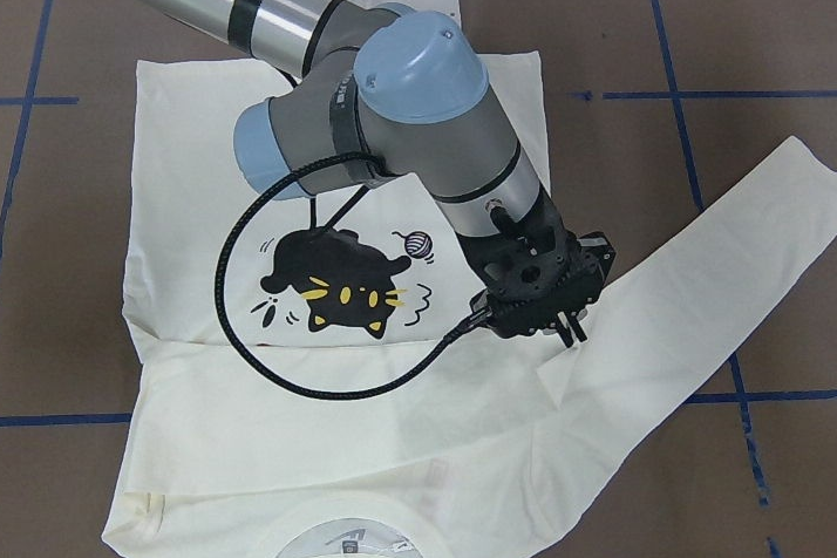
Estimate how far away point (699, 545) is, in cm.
79.0
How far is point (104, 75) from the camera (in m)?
0.992
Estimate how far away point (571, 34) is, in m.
1.061
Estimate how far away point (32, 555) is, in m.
0.758
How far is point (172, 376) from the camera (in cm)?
81.5
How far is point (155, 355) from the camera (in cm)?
82.9
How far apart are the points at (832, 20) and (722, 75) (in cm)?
18.9
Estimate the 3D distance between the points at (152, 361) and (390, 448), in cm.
25.8
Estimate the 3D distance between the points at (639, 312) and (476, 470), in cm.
25.6
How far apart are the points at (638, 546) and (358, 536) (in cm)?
27.2
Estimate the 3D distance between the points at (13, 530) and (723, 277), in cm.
78.7
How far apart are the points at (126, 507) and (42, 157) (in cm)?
43.0
